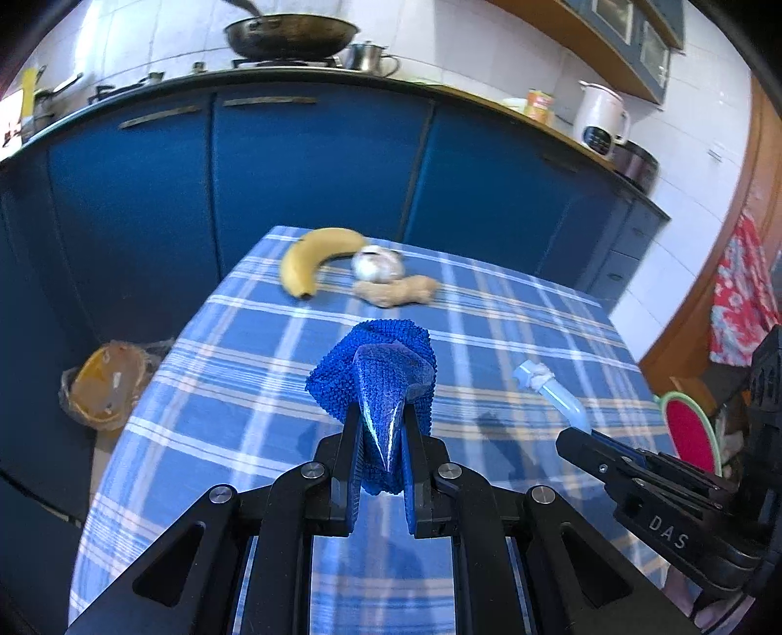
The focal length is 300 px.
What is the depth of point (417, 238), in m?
0.63
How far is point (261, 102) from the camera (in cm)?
34.1
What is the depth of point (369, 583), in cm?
12.5
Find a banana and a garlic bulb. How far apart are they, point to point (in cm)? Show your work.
Banana: pixel (313, 258), depth ≈ 31.4 cm
Garlic bulb: pixel (379, 264), depth ≈ 31.4 cm
Offset across the image ≈ 7.2 cm
Depth offset = 31.4 - 31.4 = 0.0 cm
Distance = √(offset across the image² + depth offset²) = √(7.2² + 0.0²) = 7.2 cm
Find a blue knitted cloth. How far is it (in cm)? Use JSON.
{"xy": [376, 370], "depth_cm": 11.7}
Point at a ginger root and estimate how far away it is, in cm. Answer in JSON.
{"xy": [396, 290], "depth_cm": 30.2}
